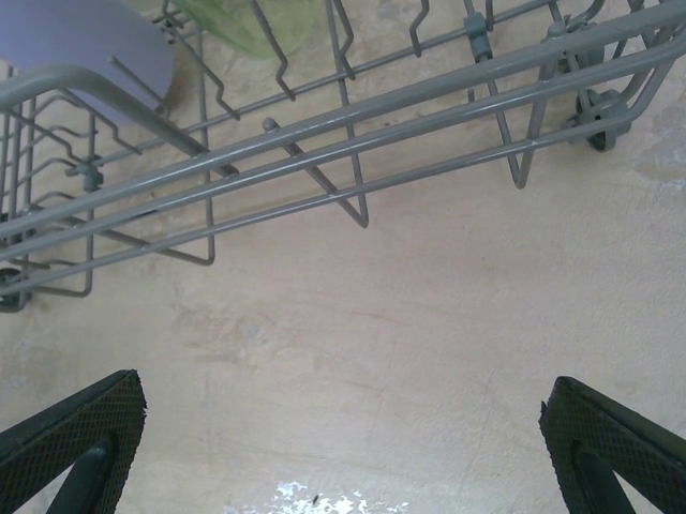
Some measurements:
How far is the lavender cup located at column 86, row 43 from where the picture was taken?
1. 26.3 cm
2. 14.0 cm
1. 26.3 cm
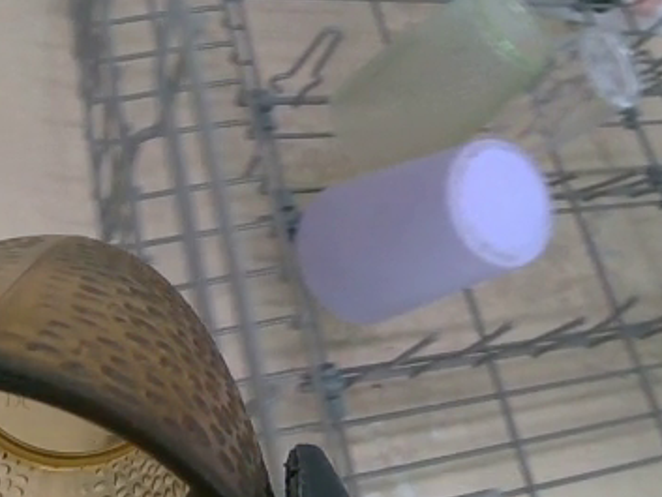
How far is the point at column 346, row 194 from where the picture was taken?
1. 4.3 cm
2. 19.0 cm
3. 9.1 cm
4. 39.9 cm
4. 39.9 cm
